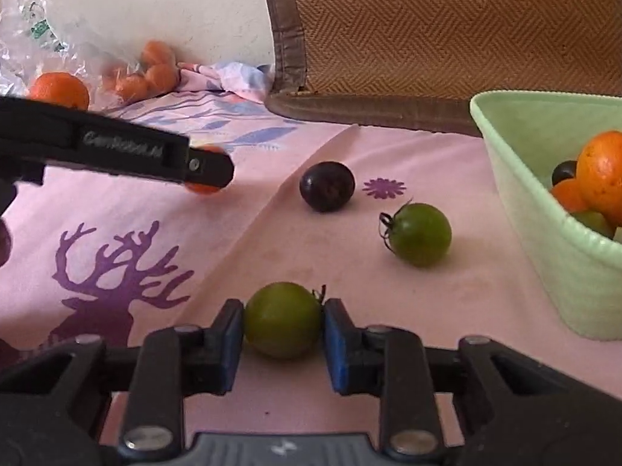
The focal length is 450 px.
To move the pale green basket at (611, 293) farther from the middle of the picture, which way would it have to go, right or left?
Answer: right
If the camera's view of one object were obstructed by the other after lining them up, which would be getting obstructed, the green tomato at (282, 320) or the dark plum?
Answer: the dark plum
In image coordinates where y increases downward, which object has the bigger y value: the green tomato at (282, 320) or the dark plum?
Answer: the green tomato
If the dark plum were perfectly sharp in this shot, would any blur on the green tomato at (282, 320) come from it being in front of the focus or behind the focus?
Answer: in front of the focus
